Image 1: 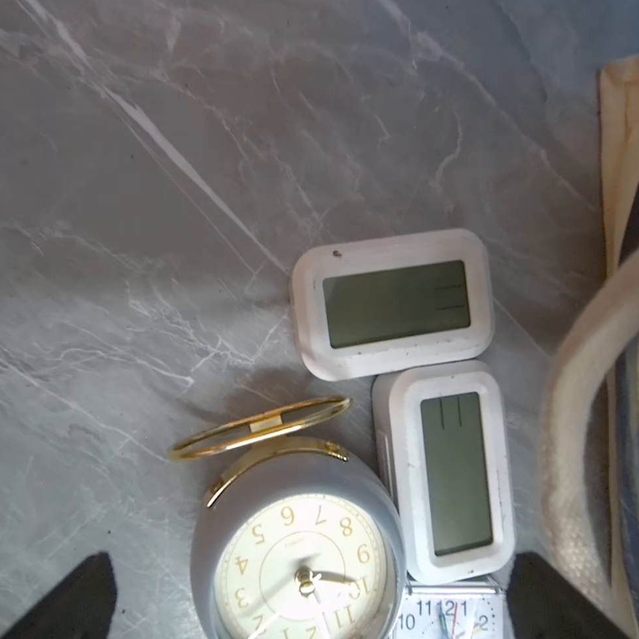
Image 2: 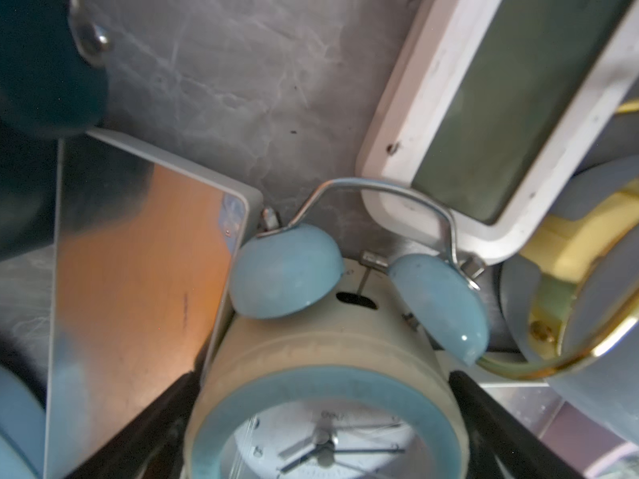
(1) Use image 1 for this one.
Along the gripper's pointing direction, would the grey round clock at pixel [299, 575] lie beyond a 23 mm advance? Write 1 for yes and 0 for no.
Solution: 1
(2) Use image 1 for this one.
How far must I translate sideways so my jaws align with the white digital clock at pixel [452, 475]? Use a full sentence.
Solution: Measured sideways from the fingers, the position of the white digital clock at pixel [452, 475] is 60 mm to the right.
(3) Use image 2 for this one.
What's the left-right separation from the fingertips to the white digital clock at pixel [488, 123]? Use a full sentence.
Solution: The lateral shift required before the jaws line up with the white digital clock at pixel [488, 123] is 43 mm to the right.
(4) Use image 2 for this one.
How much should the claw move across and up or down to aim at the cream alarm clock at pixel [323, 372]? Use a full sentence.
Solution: Depth aside, aligning with the cream alarm clock at pixel [323, 372] needs a move of 1 mm to the left and 33 mm up.
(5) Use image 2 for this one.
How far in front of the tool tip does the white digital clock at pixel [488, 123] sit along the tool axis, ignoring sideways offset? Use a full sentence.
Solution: The fingertips would come level with the white digital clock at pixel [488, 123] after a forward move of 14 mm.
